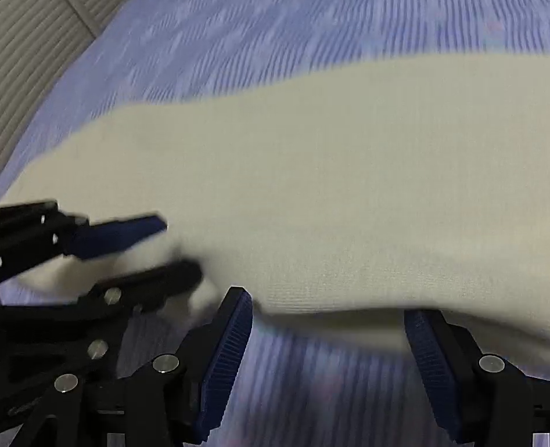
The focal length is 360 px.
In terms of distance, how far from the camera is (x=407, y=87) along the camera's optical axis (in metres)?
0.213

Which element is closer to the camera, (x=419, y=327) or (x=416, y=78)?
(x=419, y=327)

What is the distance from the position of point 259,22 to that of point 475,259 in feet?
1.094

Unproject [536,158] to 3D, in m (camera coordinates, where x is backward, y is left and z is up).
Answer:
(-0.155, -0.142, 0.034)

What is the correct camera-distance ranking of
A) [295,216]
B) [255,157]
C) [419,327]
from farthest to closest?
[255,157] > [295,216] > [419,327]

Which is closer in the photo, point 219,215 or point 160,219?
point 160,219

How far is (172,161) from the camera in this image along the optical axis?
28.1 centimetres

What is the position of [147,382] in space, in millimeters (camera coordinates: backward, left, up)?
(-75, 31, -37)

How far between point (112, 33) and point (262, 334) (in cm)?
72.4

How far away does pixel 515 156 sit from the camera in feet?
0.530

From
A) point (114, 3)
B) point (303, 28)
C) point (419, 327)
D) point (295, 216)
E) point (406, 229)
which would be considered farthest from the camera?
point (114, 3)

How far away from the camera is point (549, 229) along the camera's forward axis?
13.7 cm

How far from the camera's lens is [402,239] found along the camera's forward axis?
0.170m

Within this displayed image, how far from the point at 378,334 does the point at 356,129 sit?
128 mm

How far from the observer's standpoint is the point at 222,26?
38.1 cm

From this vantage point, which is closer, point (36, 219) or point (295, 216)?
point (36, 219)

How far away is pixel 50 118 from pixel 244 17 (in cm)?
40.3

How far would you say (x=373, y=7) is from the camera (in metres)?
0.284

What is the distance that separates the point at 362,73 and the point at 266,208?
121mm

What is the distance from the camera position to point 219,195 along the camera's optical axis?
0.240 meters

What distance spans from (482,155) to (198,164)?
196mm

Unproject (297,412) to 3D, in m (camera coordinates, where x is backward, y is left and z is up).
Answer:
(-0.157, -0.008, -0.092)

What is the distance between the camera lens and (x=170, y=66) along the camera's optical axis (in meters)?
0.384
